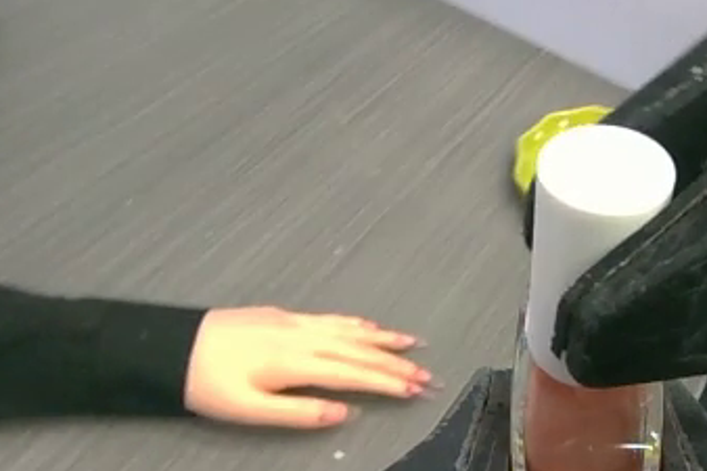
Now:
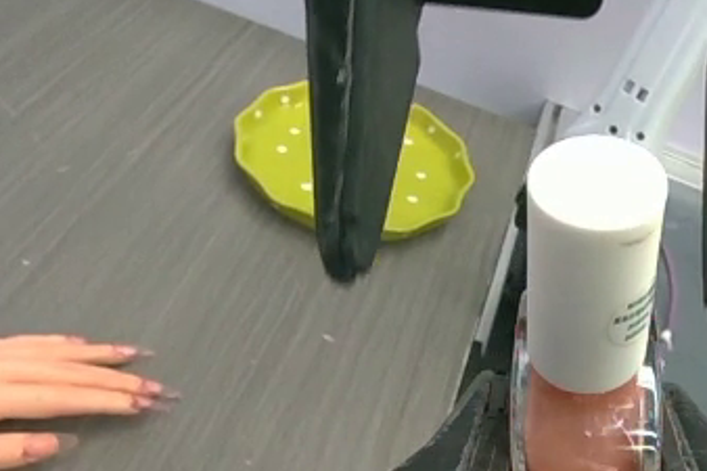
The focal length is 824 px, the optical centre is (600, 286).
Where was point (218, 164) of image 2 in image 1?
[499, 179]
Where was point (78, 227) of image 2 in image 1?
[381, 224]
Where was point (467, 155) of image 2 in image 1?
out of view
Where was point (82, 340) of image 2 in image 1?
[375, 325]
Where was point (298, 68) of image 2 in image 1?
[577, 93]
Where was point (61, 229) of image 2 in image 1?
[368, 225]
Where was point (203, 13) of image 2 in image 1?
[502, 39]
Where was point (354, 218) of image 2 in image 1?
moved
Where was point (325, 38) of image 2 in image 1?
moved
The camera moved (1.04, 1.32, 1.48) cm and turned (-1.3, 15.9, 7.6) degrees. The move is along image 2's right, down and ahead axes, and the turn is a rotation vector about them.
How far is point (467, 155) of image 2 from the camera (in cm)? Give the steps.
Same point in image 1: out of view, so can't triangulate
Depth ≈ 77.2 cm
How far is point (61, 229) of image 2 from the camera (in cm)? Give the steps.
Same point in image 1: (368, 225)
Lens distortion: too large to triangulate
Depth ≈ 54.7 cm
